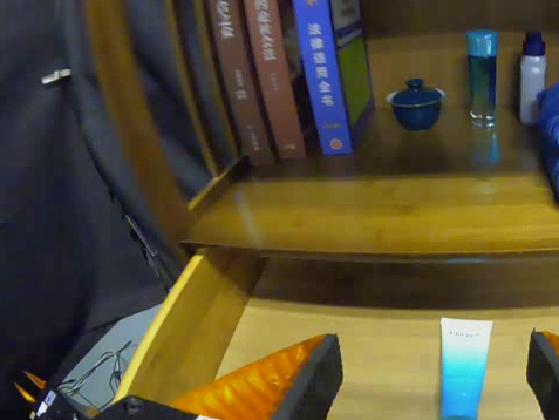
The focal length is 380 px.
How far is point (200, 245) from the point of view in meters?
0.372

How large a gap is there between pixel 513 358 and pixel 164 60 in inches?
47.21

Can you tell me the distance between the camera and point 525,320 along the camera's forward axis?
0.294m

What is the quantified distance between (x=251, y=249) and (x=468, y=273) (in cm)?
22.5

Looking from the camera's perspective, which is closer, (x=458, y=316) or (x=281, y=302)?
(x=458, y=316)

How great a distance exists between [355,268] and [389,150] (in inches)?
6.54

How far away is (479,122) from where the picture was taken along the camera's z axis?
1.458 feet

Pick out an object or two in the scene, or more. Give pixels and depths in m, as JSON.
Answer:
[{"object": "countertop", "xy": [430, 218], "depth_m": 0.313}, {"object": "tall blue bottle", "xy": [483, 76], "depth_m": 0.399}, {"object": "small capped bottle", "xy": [531, 76], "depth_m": 0.371}, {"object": "lidded cup", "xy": [415, 102], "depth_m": 0.442}, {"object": "small squeeze tube", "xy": [464, 368], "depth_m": 0.280}]

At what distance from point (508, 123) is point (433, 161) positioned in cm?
14.1

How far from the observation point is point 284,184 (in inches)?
17.16

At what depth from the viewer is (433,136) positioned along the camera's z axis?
1.465 ft

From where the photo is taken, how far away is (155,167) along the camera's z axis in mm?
359

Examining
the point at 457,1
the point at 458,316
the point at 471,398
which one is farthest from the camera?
the point at 457,1

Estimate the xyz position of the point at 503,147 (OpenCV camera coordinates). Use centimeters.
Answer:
(25.1, -8.4, 37.8)

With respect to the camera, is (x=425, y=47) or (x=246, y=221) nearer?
(x=246, y=221)

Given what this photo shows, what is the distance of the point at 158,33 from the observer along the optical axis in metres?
1.032

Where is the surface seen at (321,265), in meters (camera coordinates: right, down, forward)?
(0.048, 0.076, 0.457)

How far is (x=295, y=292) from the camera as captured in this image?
437 millimetres
